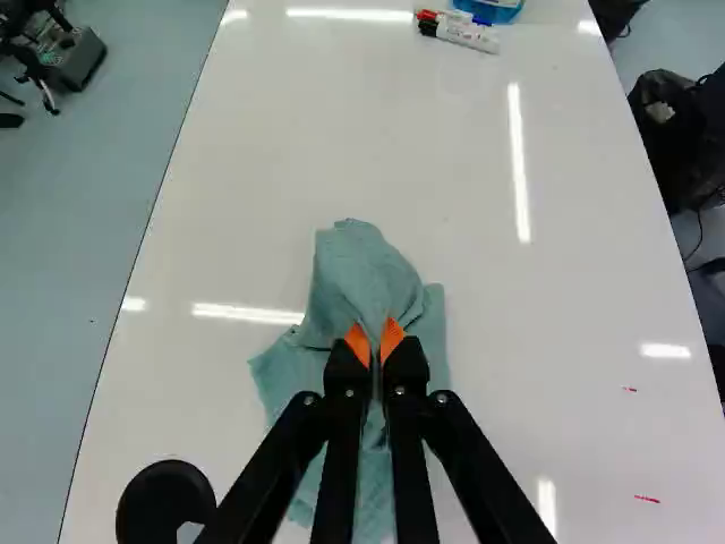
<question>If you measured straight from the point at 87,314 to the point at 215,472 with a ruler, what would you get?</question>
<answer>approximately 1326 millimeters</answer>
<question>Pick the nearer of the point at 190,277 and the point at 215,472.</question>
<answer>the point at 215,472</answer>
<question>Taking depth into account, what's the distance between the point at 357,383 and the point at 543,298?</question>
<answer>approximately 235 millimeters</answer>
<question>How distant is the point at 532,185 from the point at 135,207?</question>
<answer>approximately 1580 millimeters</answer>
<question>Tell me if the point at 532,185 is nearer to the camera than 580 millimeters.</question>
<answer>yes</answer>
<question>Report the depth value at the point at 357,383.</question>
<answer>approximately 128 millimeters</answer>
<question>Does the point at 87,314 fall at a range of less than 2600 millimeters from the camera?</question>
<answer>yes</answer>
